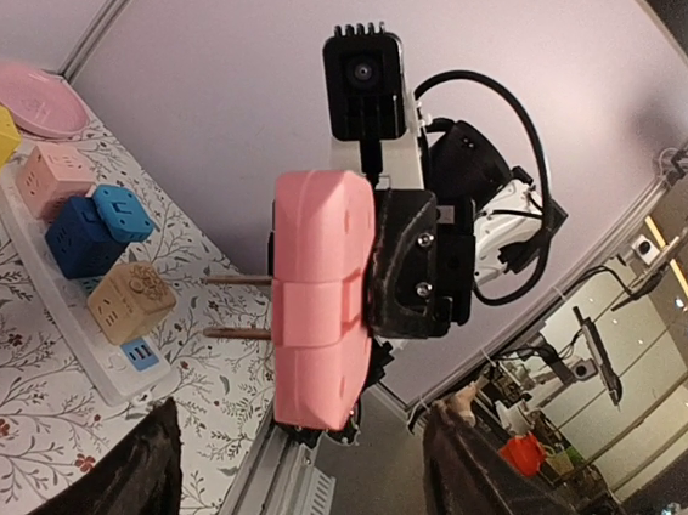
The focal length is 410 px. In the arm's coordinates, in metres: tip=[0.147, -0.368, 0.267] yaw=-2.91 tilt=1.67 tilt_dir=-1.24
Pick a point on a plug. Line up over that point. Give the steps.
Plug: at (323, 295)
Spot straight below the gripper: (303, 427)
Error right in the picture: about -0.020 m (measured parallel to the ground, though from here the point appears right of the landing spot)
Error up in the picture: about 0.005 m
Picture right, in the arm's axes = (cos(yaw), sin(yaw)) = (cos(-2.91), sin(-2.91)) = (-0.973, -0.230)
Picture up, in the arm's axes = (-sin(yaw), cos(yaw)) = (0.230, -0.973)
Move = error right * picture right + error up * picture up = -0.020 * (-0.973, -0.230) + 0.005 * (0.230, -0.973) = (0.021, 0.000) m
Target = tip + move = (0.147, -0.368) + (0.021, 0.000) = (0.168, -0.368) m
Distance to move = sqrt(0.021^2 + 0.000^2) = 0.021 m
Lined up before the move (within 0.02 m)? 0.021 >= 0.02, so no
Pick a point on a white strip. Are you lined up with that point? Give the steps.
White strip: at (50, 284)
Spot straight below the gripper: (303, 427)
Error right in the picture: about -0.114 m
Error up in the picture: about 0.232 m
Picture right, in the arm's axes = (cos(yaw), sin(yaw)) = (cos(-2.91), sin(-2.91)) = (-0.973, -0.230)
Picture up, in the arm's axes = (-sin(yaw), cos(yaw)) = (0.230, -0.973)
Move = error right * picture right + error up * picture up = -0.114 * (-0.973, -0.230) + 0.232 * (0.230, -0.973) = (0.164, -0.200) m
Target = tip + move = (0.147, -0.368) + (0.164, -0.200) = (0.311, -0.568) m
Distance to move = sqrt(0.164^2 + (-0.200)^2) = 0.259 m
Lined up (within 0.02 m)? 0.259 >= 0.02, so no
